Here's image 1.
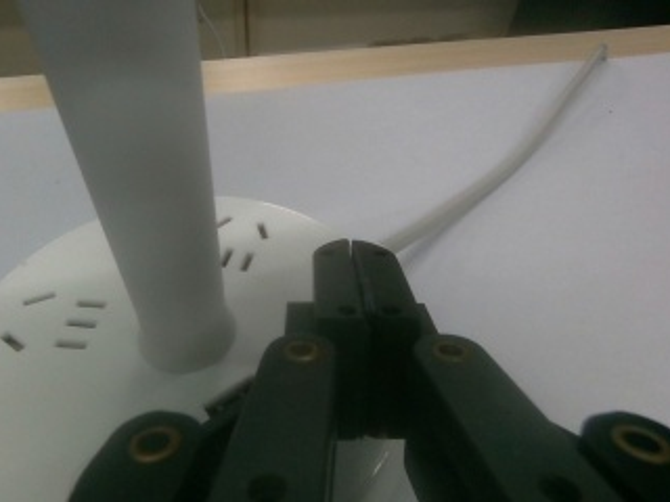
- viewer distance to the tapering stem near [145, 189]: 7 centimeters.
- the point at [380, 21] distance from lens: 138 centimeters.
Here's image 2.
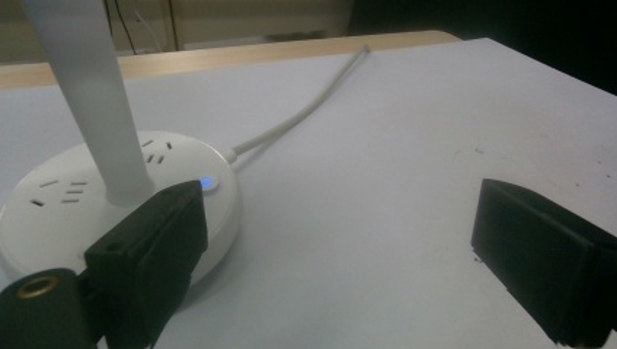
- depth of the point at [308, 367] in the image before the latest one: 6 centimeters.
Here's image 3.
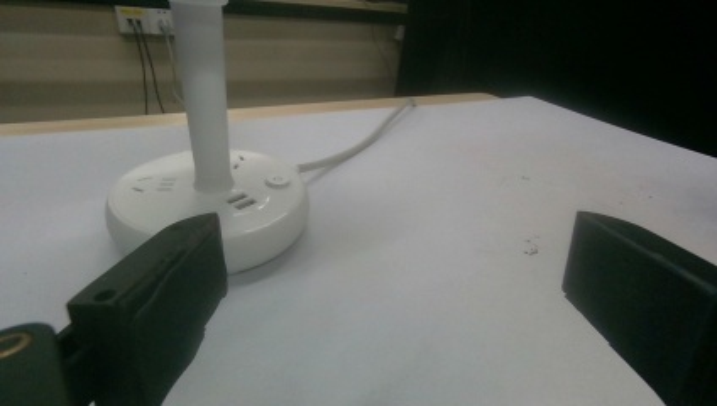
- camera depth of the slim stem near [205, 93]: 19 centimeters.
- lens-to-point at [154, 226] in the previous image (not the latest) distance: 7 centimeters.
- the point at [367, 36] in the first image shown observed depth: 140 centimeters.
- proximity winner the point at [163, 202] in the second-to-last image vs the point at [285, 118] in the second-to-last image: The point at [163, 202] in the second-to-last image.
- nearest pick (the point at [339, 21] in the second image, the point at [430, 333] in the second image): The point at [430, 333] in the second image.
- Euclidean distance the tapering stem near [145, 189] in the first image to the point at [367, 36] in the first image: 149 centimeters.
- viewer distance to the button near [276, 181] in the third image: 24 centimeters.
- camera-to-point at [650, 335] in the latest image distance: 7 centimeters.
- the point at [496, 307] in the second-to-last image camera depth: 18 centimeters.
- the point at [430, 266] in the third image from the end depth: 18 centimeters.
